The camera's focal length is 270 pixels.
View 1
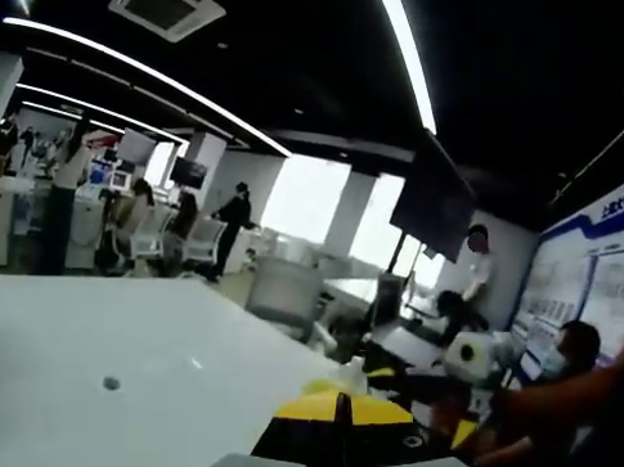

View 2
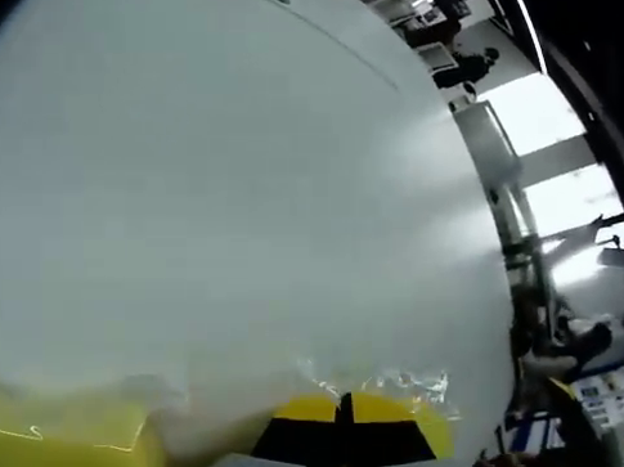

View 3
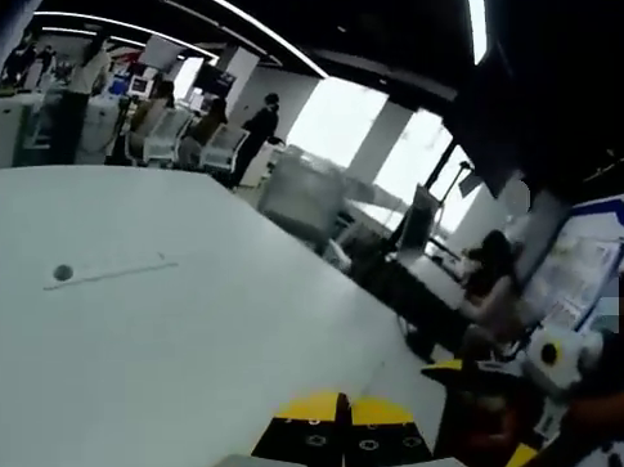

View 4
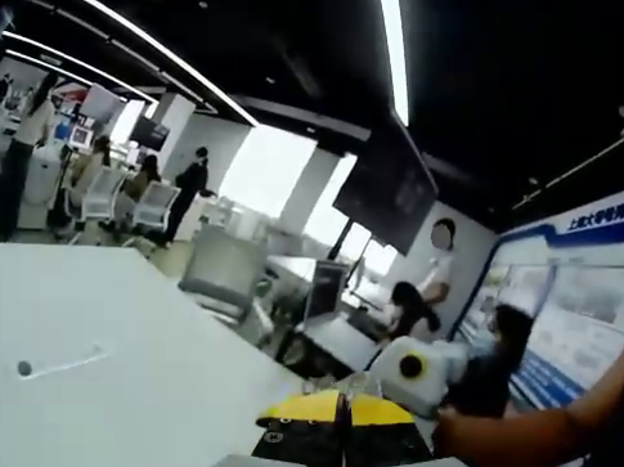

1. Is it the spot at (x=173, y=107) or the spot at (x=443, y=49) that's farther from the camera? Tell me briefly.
I'd go with the spot at (x=173, y=107).
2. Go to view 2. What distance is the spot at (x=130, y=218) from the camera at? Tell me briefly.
Looks like 10 cm.
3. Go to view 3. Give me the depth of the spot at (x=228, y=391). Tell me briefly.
Close to 29 cm.
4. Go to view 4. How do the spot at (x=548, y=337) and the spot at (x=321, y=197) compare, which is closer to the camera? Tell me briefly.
The spot at (x=548, y=337) is closer to the camera.
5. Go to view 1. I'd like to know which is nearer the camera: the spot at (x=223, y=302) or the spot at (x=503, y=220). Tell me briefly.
That would be the spot at (x=223, y=302).
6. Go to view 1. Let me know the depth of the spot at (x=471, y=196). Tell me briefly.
Looks like 113 cm.
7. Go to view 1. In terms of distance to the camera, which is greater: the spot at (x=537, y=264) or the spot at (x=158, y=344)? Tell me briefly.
The spot at (x=537, y=264) sits farther back.
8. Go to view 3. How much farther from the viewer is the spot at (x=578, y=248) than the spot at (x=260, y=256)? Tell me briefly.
The gap is 133 cm.
